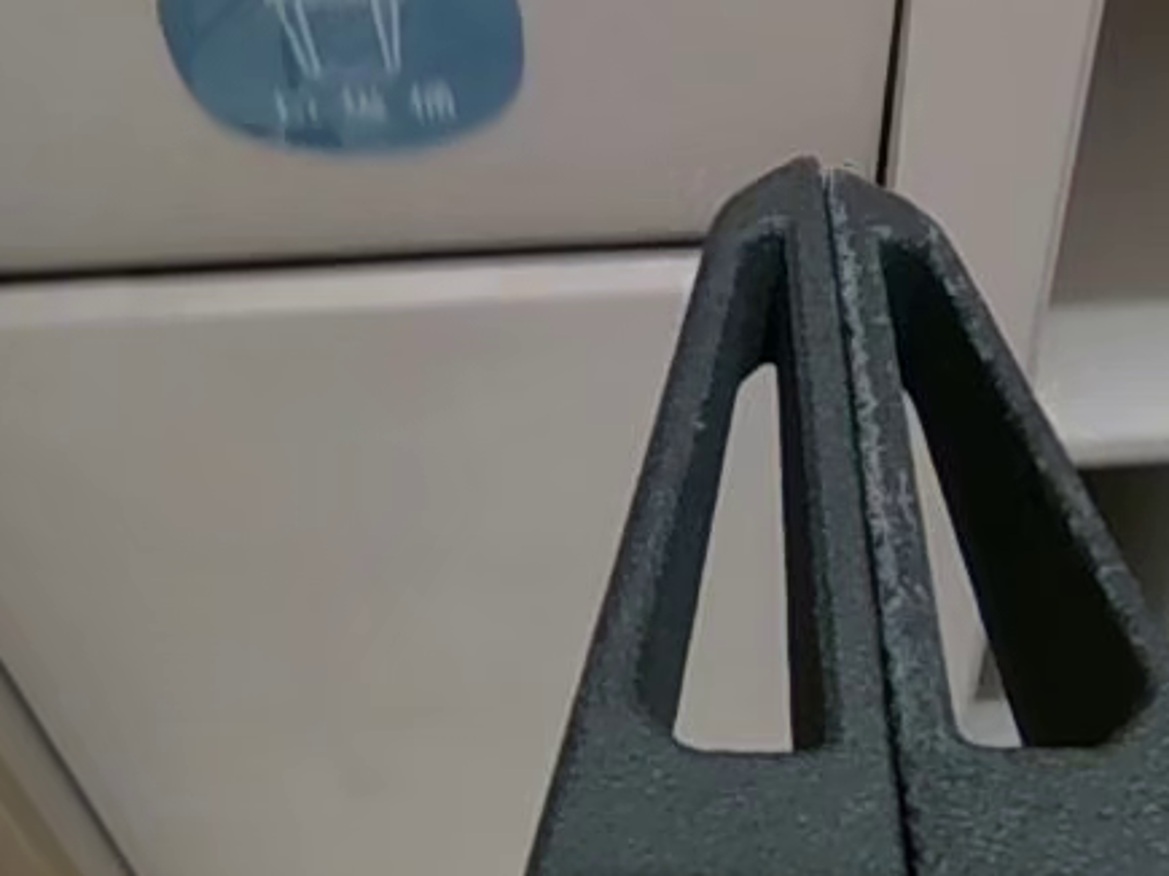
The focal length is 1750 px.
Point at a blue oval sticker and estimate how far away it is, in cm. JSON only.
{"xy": [342, 28], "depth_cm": 48.8}
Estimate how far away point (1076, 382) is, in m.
0.684
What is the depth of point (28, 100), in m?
0.502
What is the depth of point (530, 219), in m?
0.564
